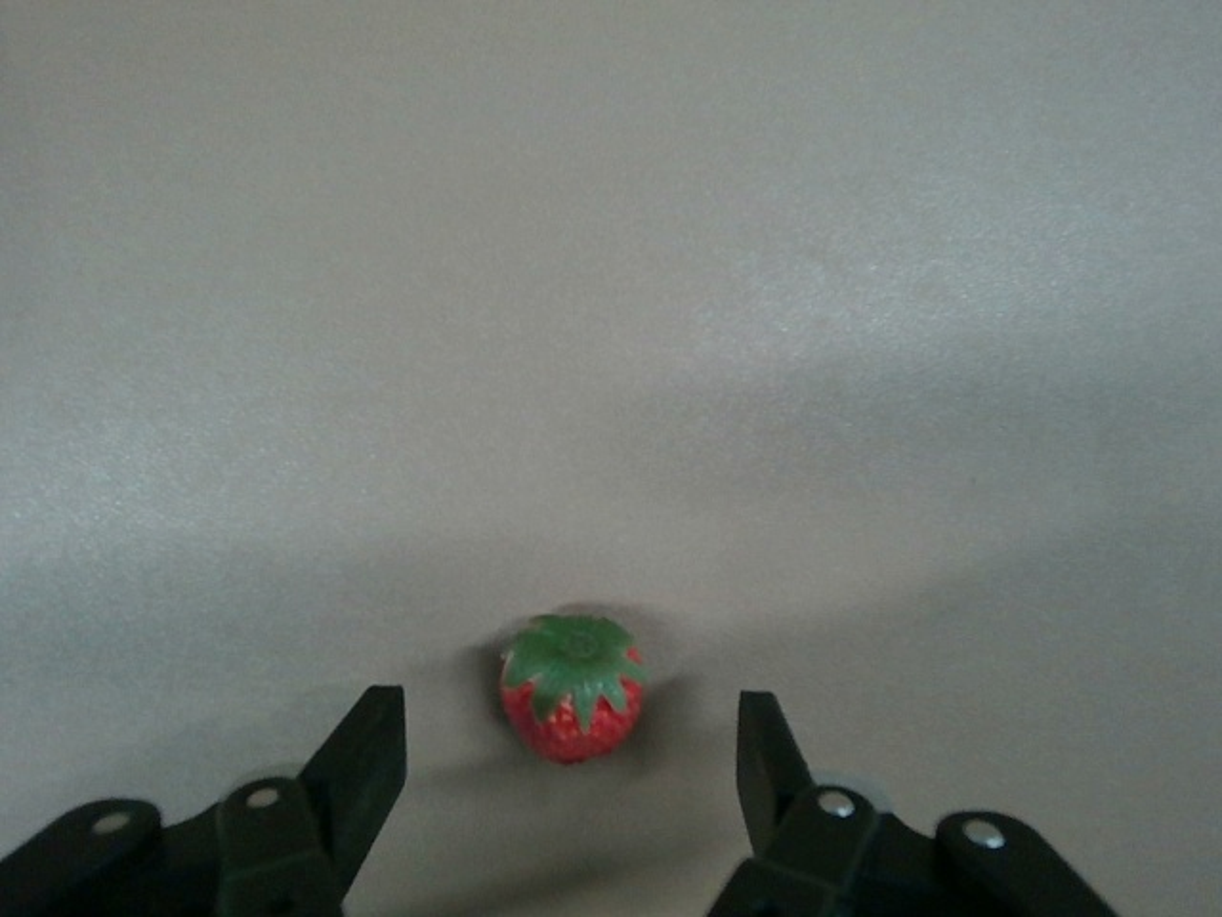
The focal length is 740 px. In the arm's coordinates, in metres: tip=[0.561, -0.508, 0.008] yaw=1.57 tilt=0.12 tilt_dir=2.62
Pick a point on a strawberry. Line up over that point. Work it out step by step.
Strawberry: at (575, 673)
Going straight down, the gripper lands at: (570, 746)
Gap right in the picture ≈ 0.001 m
Gap up in the picture ≈ 0.019 m
Picture right, in the arm's axes = (cos(yaw), sin(yaw)) = (cos(1.57), sin(1.57)) = (0.001, 1.000)
Picture up, in the arm's axes = (-sin(yaw), cos(yaw)) = (-1.000, 0.001)
Move = gap right * picture right + gap up * picture up = 0.001 * (0.001, 1.000) + 0.019 * (-1.000, 0.001) = (-0.019, 0.001) m
Goal = tip + move = (0.561, -0.508) + (-0.019, 0.001) = (0.542, -0.507) m
Length of the move = sqrt((-0.019)^2 + 0.001^2) = 0.019 m
Lined up to begin with (within 0.02 m)? 0.019 < 0.02, so yes
